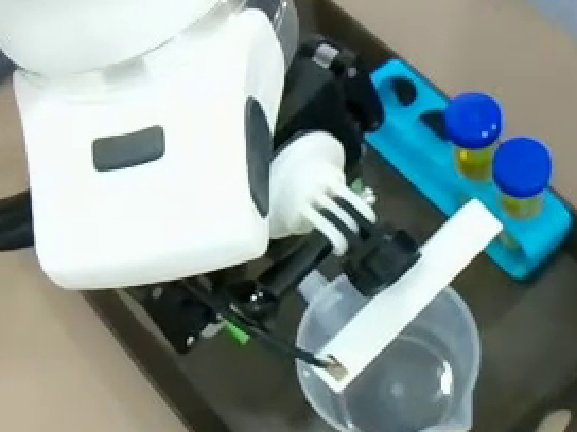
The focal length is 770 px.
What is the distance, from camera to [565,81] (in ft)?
1.848

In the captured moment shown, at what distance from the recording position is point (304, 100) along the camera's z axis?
9.27 inches

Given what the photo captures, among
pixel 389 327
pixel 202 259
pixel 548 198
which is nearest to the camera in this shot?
pixel 202 259

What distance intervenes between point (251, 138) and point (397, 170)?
35.9cm

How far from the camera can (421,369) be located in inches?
19.00

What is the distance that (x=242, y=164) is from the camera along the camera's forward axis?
19.7 cm

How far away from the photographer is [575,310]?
487mm

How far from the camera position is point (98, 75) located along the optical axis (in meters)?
0.200

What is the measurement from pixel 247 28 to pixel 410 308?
0.098m

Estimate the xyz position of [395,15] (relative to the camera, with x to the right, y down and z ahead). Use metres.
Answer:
(0.085, -0.165, 0.615)

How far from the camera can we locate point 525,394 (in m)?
0.472

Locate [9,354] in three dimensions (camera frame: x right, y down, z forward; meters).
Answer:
(-0.215, 0.101, 0.556)

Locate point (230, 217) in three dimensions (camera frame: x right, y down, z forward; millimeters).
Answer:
(-15, 0, 194)

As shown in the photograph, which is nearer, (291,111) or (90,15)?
(90,15)

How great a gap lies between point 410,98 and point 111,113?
13.97 inches

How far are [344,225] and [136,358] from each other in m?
0.303

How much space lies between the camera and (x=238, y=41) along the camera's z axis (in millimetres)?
202

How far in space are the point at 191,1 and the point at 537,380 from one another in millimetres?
380

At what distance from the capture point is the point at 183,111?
0.656 ft

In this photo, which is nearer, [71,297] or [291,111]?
[291,111]

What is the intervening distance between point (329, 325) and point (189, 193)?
0.233 m

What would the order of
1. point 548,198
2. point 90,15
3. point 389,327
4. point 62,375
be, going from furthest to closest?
point 62,375
point 548,198
point 389,327
point 90,15

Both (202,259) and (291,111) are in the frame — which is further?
(291,111)
